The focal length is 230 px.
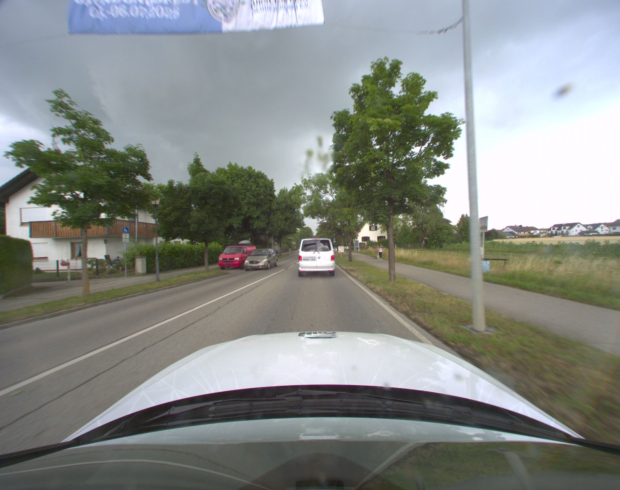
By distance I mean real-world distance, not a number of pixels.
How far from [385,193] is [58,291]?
14082 millimetres

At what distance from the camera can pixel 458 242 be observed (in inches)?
1805

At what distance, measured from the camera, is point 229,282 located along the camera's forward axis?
36.1ft

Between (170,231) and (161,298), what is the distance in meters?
6.02

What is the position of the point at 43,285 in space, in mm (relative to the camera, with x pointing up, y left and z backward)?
(-2377, 15702, -13438)

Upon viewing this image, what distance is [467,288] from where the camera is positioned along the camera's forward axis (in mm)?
8060

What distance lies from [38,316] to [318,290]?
753cm

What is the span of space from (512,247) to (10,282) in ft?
144

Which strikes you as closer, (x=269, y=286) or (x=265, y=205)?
(x=269, y=286)

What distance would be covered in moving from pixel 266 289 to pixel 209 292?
2.16 metres

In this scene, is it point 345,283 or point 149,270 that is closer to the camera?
point 345,283

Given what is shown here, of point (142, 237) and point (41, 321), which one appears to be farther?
point (142, 237)

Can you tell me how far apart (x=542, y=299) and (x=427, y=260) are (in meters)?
9.99

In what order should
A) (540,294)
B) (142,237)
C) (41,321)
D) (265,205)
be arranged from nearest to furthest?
(41,321) → (540,294) → (142,237) → (265,205)

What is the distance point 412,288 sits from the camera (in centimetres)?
775

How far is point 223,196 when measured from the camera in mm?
14429

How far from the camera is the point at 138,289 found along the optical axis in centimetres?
957

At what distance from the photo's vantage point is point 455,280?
32.0 ft

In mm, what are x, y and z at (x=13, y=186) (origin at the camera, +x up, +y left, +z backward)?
(4283, 22604, -17462)

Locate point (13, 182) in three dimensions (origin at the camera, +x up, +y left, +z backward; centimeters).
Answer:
(450, 2234, -1720)

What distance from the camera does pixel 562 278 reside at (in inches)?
287

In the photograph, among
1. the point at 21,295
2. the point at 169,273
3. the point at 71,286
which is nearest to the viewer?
the point at 21,295

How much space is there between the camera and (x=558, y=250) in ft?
81.1
